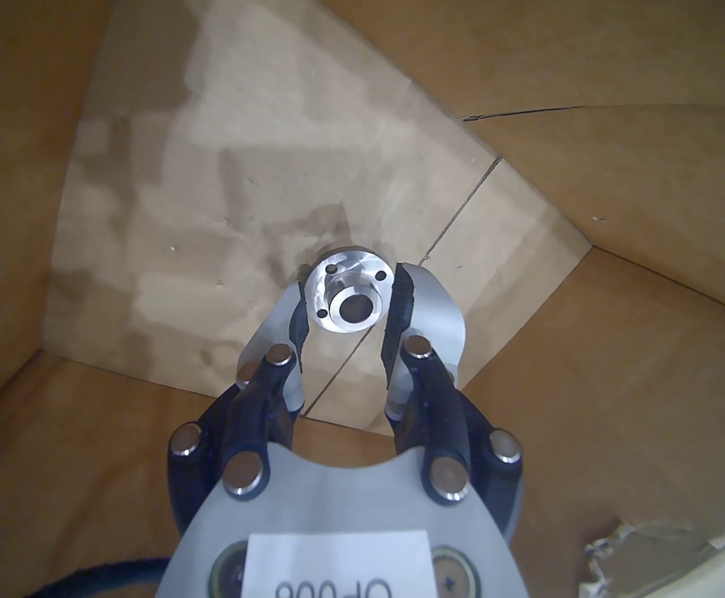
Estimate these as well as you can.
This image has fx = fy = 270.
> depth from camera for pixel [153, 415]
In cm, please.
15.6 centimeters
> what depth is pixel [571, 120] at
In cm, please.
7.8 centimeters
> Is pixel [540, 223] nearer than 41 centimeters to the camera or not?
yes
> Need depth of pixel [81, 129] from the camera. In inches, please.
4.1 inches
